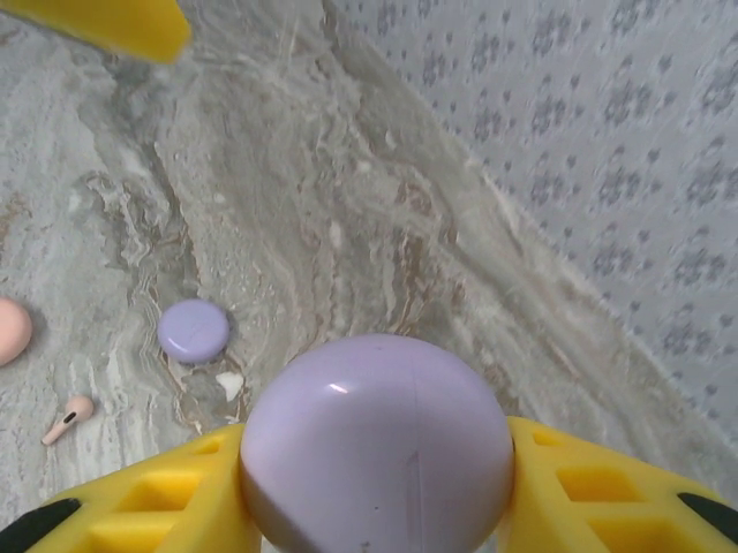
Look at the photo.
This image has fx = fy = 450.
How wide is the lilac disc at pixel <193, 328>, so I know how far to open the claw?
Answer:
4.8 cm
Give me the depth of the pink earbud at pixel <81, 408>.
Answer:
28.3 cm
